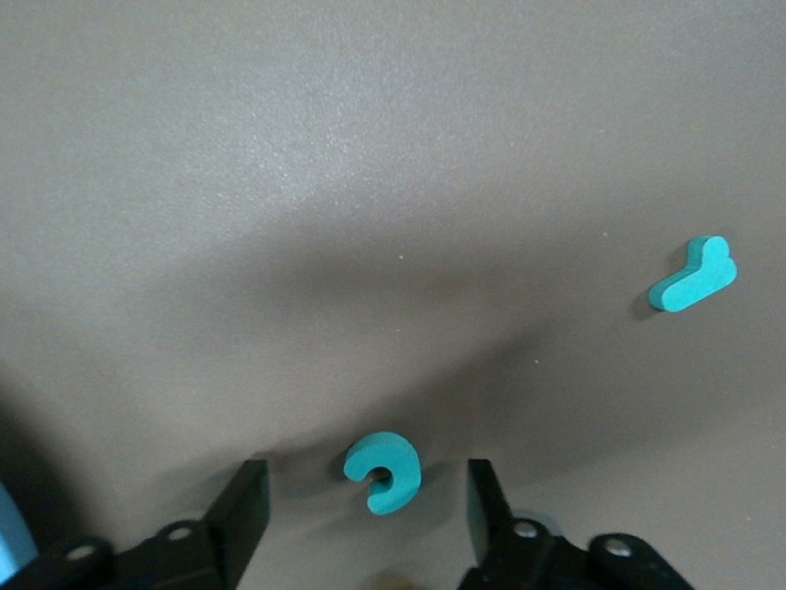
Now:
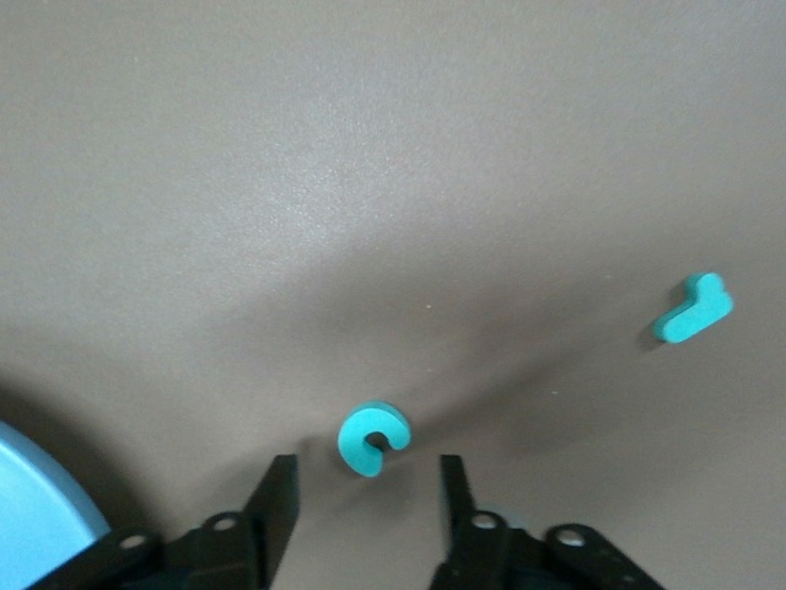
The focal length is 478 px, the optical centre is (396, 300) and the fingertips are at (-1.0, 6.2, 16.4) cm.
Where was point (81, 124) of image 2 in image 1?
out of view
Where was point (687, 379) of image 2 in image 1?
[682, 352]
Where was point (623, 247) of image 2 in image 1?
[623, 202]
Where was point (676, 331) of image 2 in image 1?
[675, 299]
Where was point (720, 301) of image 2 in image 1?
[724, 268]
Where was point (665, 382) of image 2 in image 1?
[658, 355]
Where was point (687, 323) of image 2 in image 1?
[687, 291]
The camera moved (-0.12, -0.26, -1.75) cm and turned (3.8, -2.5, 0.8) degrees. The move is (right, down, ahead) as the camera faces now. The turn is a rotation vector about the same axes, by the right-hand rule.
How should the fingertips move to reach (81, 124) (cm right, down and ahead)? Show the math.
In image 1: out of view, so can't triangulate
Estimated depth ≈ 16.1 cm
Right of the camera ≈ -10.8 cm
Down from the camera ≈ -6.0 cm
Offset = (right, down, depth) − fingertips = (-10.8, -6.0, 16.1) − (-1.0, 6.2, 16.4) = (-9.8, -12.2, -0.3) cm
Would closing now pinch that exact spot? no
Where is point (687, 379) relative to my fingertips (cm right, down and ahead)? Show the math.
In image 1: (682, 352)
Lens distortion: small
Without the rotation = (682, 352) rotated by (-3.8, 2.5, -0.8) degrees = (715, 382)
Parallax in x = 715 − 687 = 28 px
Pixels from centre = 715 − 396 = 319 px
Depth = (focal length × move right − pixels from centre × move ahead) / parallax = (478 × (-0.12) − 319 × (-1.75)) / 28 = (-57.36 − (-558.25)) / 28 = 500.89 / 28 = 17.9 cm
Right of the camera = (x − centre x) × depth / focal length = (687 − 396) × 17.9 / 478 = 10.9 cm
Down from the camera = (y − centre y) × depth / focal length = (379 − 300) × 17.9 / 478 = 3.0 cm
Offset = (right, down, depth) − fingertips = (10.9, 3.0, 17.9) − (-1.0, 6.2, 16.4) = (11.9, -3.2, 1.5) cm
Would closing now pinch that exact spot? no
